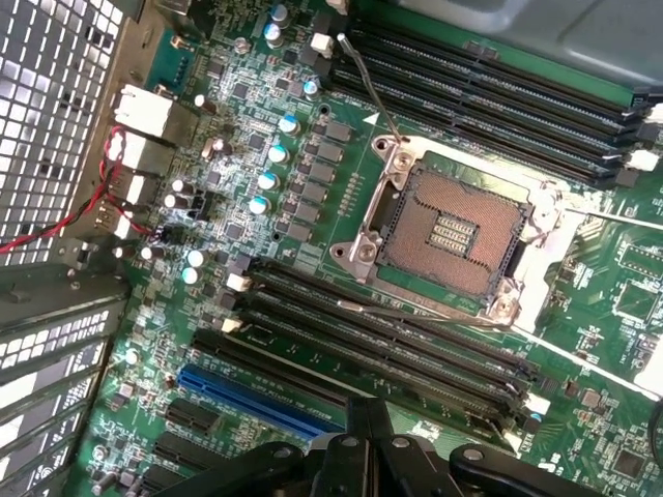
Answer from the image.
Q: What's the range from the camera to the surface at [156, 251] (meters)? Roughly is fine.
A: About 0.21m.
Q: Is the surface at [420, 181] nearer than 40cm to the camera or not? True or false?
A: True.
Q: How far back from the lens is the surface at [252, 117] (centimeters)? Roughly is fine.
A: About 20cm.
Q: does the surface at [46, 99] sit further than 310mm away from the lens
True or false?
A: False.
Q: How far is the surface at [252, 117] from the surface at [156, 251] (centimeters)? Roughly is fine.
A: About 8cm.
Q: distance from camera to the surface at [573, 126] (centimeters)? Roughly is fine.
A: About 19cm.
